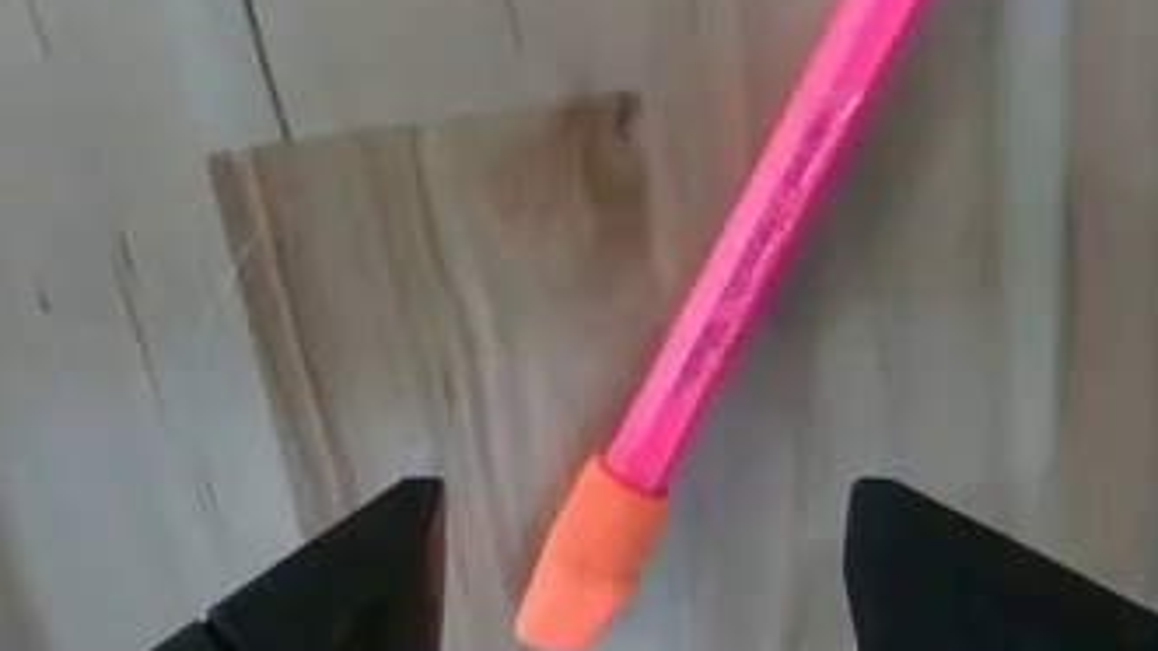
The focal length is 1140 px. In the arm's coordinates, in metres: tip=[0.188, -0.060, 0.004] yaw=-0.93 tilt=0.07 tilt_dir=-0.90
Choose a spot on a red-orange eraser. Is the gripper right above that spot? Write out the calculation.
Red-orange eraser: pixel (606, 523)
Where the gripper would land: (642, 448)
Offset right in the image ≈ -0.004 m
Offset up in the image ≈ -0.010 m
Image right, in the arm's axes = (cos(yaw), sin(yaw)) = (cos(-0.93), sin(-0.93)) = (0.598, -0.802)
Image up, in the arm's axes = (-sin(yaw), cos(yaw)) = (0.802, 0.598)
Move = offset right × image right + offset up × image up = -0.004 × (0.598, -0.802) + (-0.010) × (0.802, 0.598) = (-0.010, -0.003) m
New position = tip + move = (0.188, -0.060) + (-0.010, -0.003) = (0.178, -0.063) m
Length of the move = √((-0.010)² + (-0.003)²) = 0.010 m
Lined up (within 0.02 m)? 0.010 < 0.02, so yes
